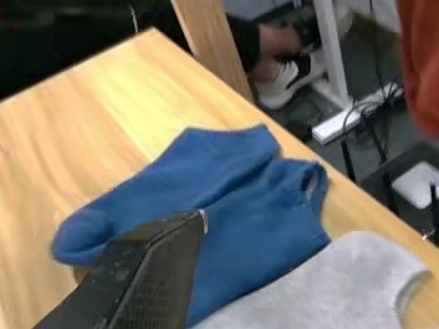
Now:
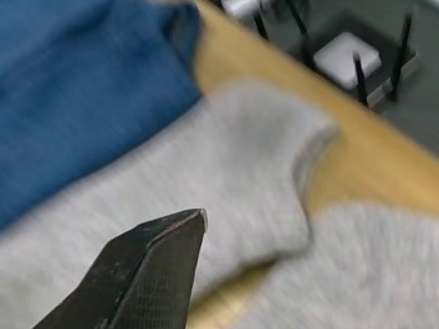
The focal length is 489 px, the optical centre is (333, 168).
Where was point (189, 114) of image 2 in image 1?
[321, 254]
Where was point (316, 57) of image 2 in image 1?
[395, 183]
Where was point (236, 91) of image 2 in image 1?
[355, 237]
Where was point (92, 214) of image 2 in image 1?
[252, 321]
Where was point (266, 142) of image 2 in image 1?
[377, 278]
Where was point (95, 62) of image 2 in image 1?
[252, 207]
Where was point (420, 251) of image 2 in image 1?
out of view
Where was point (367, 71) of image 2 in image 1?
out of view
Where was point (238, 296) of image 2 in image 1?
out of view
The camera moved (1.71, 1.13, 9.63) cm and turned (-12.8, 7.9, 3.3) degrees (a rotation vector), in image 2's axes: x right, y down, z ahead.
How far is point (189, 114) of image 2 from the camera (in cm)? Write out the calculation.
Same point in image 1: (321, 254)
Lens distortion: small
With the camera's turn undone = (321, 254) rotated by (12.8, -7.9, -3.3) degrees = (255, 147)
Disparity in x = 255 - 189 = 66 px
Pixels from centre = 255 - 333 = -78 px
Depth = (focal length * move right - pixels from centre * move ahead) / disparity = (489 * 1.71 - (-78) * 9.63) / 66 = (836.19 - (-751.14)) / 66 = 1587.33 / 66 = 24.1 cm
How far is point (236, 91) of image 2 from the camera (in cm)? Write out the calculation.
Same point in image 1: (355, 237)
Lens distortion: small
With the camera's turn undone = (355, 237) rotated by (12.8, -7.9, -3.3) degrees = (288, 128)
Disparity in x = 288 - 236 = 52 px
Pixels from centre = 288 - 333 = -45 px
Depth = (focal length * move right - pixels from centre * move ahead) / disparity = (489 * 1.71 - (-45) * 9.63) / 52 = (836.19 - (-433.35)) / 52 = 1269.54 / 52 = 24.4 cm
